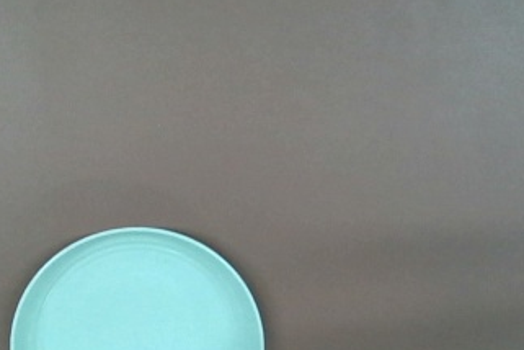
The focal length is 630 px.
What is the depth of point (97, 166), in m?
0.49
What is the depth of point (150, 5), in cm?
46.7
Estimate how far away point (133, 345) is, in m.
0.52
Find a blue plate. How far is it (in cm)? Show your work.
Location: (137, 334)
Edge pixels: (10, 347), (263, 347)
Apparent span = 263 - 10 = 253 px
True span ≈ 19.9 cm
Depth = focal length × true span / apparent span = 630 × 19.9 / 253 = 49.6 cm
